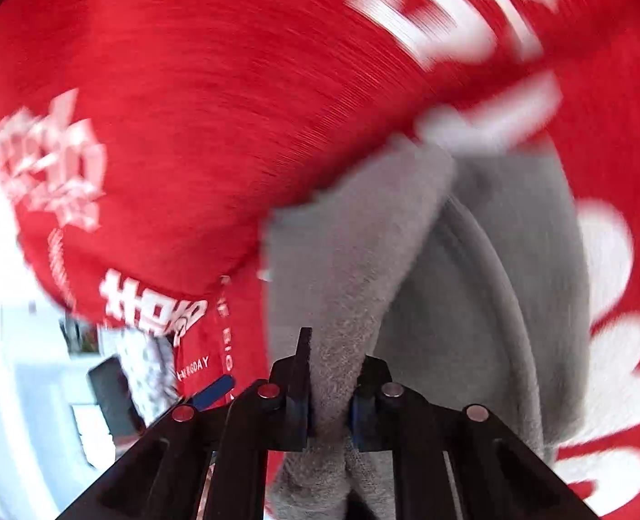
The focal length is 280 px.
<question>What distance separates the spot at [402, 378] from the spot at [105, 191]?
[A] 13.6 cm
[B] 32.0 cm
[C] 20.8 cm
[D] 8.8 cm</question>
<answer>[B] 32.0 cm</answer>
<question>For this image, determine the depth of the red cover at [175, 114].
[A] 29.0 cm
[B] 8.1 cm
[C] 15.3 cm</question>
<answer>[C] 15.3 cm</answer>
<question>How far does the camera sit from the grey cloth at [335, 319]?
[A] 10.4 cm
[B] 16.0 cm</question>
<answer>[A] 10.4 cm</answer>
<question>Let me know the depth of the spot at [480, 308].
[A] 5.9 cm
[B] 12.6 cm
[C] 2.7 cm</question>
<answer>[B] 12.6 cm</answer>
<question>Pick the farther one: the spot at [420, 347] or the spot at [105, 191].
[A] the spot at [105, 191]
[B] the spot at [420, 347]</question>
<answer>[A] the spot at [105, 191]</answer>
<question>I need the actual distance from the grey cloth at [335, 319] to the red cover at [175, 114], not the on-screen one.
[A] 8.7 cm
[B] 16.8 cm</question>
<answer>[B] 16.8 cm</answer>
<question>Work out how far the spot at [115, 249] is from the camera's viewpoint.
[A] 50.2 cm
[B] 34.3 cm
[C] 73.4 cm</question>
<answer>[B] 34.3 cm</answer>
